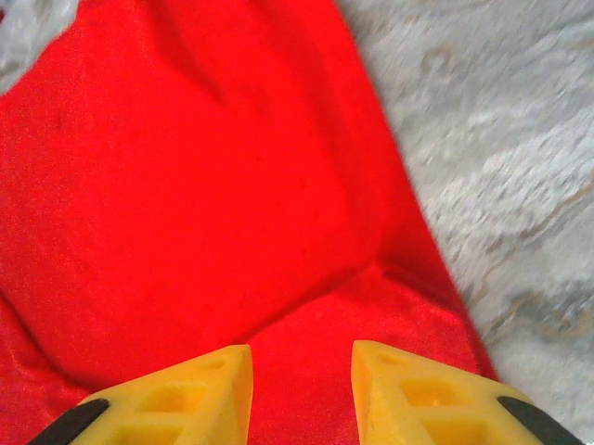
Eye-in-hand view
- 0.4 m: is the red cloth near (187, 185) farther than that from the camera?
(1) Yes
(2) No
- 2
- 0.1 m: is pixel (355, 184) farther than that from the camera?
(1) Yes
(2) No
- 1
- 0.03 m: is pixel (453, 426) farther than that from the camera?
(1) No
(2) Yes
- 2
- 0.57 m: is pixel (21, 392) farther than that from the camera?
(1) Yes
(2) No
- 2
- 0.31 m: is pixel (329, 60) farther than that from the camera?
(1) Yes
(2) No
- 2
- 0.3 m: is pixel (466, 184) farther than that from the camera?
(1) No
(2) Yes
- 1
